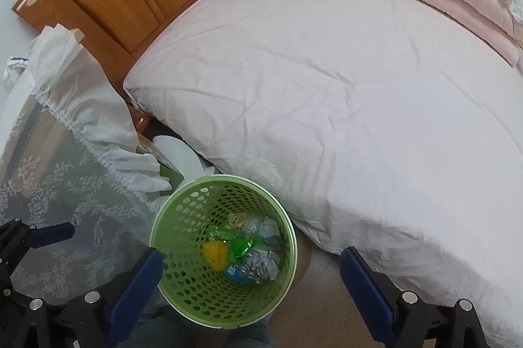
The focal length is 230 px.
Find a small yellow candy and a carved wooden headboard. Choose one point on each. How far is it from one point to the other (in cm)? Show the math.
Small yellow candy: at (215, 251), depth ≈ 55.2 cm
Carved wooden headboard: at (124, 13), depth ≈ 46.8 cm
Offset across the image ≈ 75.5 cm
Depth offset = 55.2 - 46.8 = 8.4 cm
Distance = √(offset across the image² + depth offset²) = √(75.5² + 8.4²) = 76.0 cm
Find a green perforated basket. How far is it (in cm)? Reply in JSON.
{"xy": [211, 299], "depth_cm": 42.9}
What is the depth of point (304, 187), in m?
0.39
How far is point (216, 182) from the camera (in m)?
0.40
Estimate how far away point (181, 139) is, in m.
0.59
